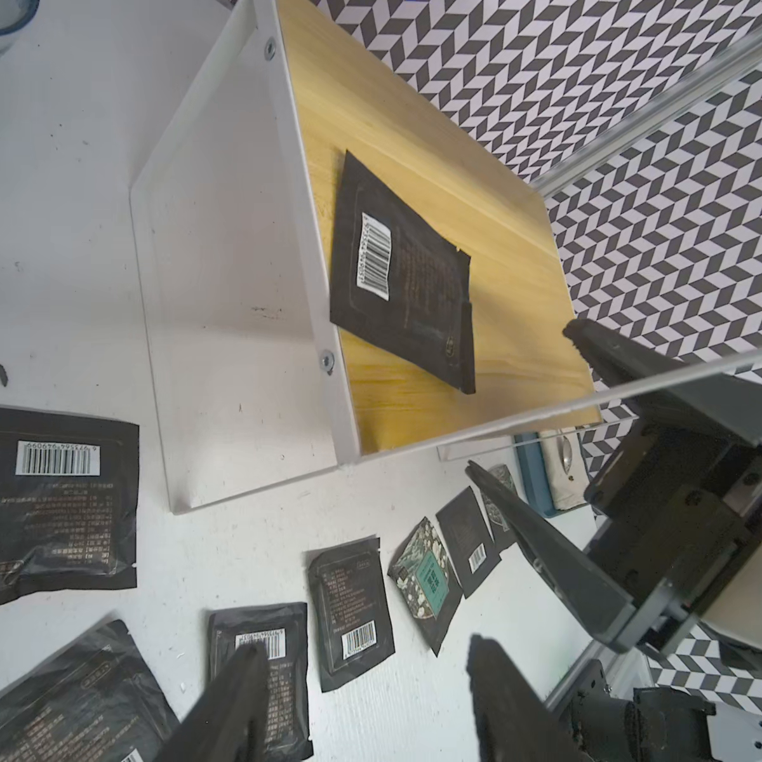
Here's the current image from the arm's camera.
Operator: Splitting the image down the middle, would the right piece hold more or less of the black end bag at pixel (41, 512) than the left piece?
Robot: less
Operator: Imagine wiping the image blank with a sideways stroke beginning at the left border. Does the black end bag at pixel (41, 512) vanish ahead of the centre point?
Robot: yes
